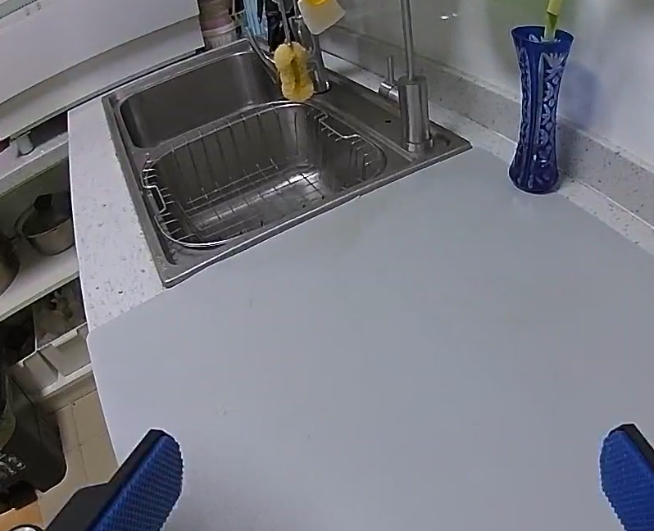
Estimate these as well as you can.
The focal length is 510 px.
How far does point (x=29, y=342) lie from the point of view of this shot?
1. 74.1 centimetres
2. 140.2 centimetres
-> 2. 140.2 centimetres
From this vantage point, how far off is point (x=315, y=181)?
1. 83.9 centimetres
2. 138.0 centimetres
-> 1. 83.9 centimetres
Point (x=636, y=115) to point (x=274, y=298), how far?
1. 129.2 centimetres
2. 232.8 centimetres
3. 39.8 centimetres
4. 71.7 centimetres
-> 3. 39.8 centimetres
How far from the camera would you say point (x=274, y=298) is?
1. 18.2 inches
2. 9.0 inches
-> 1. 18.2 inches
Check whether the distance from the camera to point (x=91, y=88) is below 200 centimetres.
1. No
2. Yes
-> 2. Yes
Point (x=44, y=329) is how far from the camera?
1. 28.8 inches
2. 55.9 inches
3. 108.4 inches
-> 2. 55.9 inches
